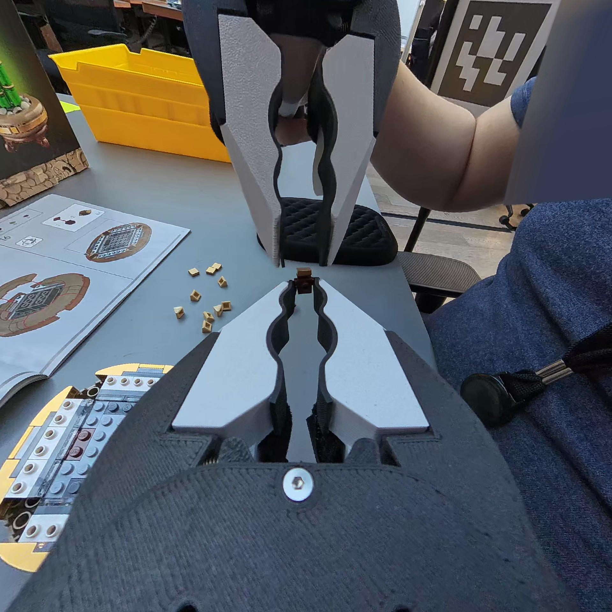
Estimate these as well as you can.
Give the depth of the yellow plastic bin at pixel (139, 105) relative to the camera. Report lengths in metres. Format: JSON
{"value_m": 0.385}
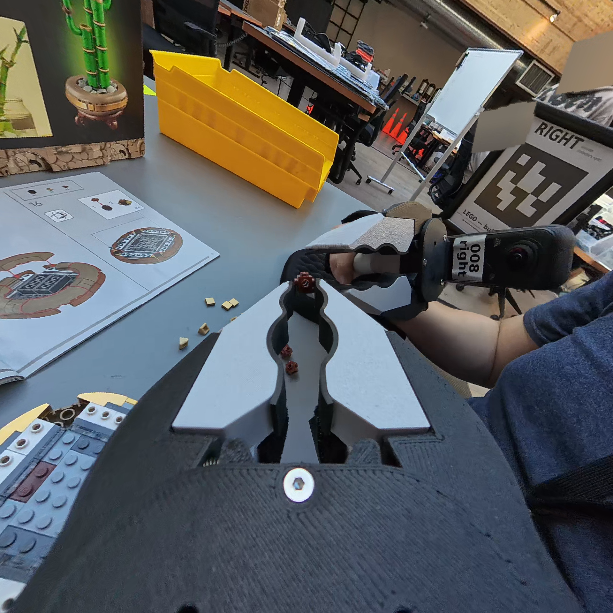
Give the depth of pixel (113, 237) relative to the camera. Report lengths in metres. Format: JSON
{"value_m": 0.257}
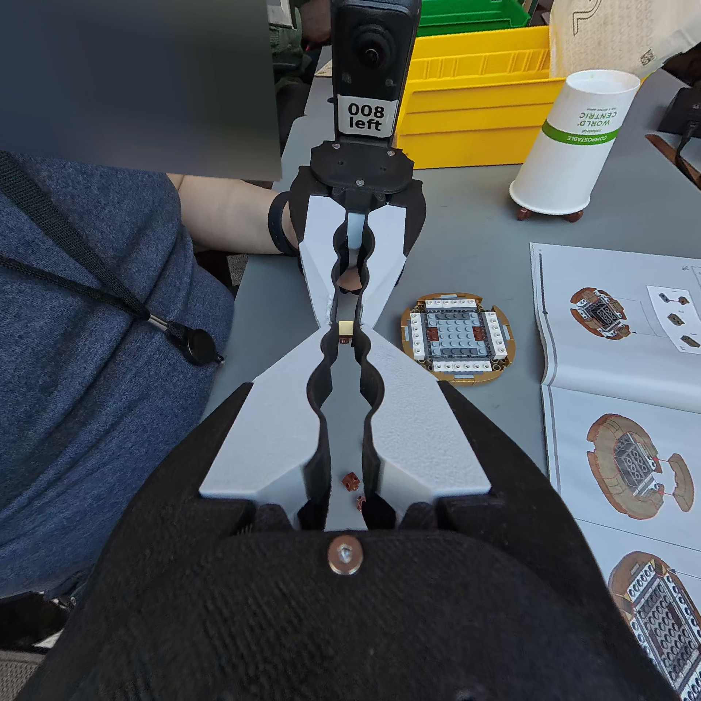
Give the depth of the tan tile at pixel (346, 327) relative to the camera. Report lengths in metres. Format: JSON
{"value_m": 0.145}
